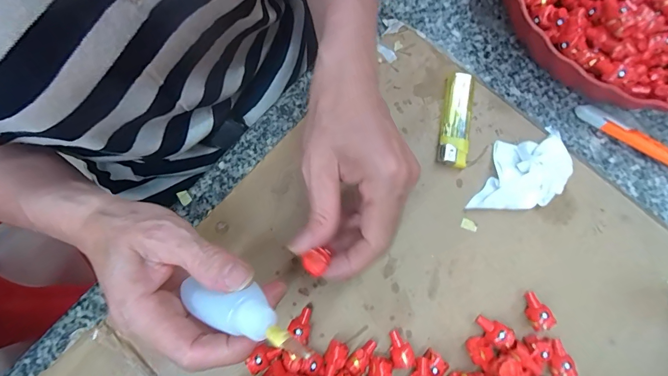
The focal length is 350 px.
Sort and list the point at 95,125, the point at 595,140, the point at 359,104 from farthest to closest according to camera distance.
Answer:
1. the point at 595,140
2. the point at 95,125
3. the point at 359,104

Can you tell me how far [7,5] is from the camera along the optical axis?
0.151 meters

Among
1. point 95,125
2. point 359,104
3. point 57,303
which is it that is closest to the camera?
point 359,104

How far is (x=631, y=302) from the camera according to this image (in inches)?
10.63

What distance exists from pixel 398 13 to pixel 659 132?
25.0 centimetres

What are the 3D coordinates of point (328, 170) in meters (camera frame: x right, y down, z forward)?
(-0.003, -0.010, 0.202)

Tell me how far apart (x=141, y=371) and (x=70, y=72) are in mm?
203

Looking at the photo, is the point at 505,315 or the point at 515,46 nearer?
the point at 505,315

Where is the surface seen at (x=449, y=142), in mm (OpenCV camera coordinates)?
(92, -36, 281)

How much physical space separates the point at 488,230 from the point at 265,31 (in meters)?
0.267

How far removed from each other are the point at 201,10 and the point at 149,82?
57 mm

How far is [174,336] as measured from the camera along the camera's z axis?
0.174 m

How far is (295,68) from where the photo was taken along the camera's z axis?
0.394 metres

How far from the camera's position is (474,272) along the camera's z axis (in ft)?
0.894

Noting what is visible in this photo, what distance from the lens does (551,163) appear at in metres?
0.263

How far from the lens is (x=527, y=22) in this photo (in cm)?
27.1

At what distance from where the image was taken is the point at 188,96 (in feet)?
0.886

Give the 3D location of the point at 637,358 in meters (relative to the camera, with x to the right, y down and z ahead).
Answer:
(0.225, 0.126, 0.262)

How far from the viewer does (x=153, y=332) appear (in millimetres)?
174

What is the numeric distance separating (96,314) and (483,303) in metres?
0.292

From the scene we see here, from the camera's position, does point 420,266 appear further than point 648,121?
No

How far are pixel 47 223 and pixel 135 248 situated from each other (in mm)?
85

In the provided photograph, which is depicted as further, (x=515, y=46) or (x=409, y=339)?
(x=515, y=46)
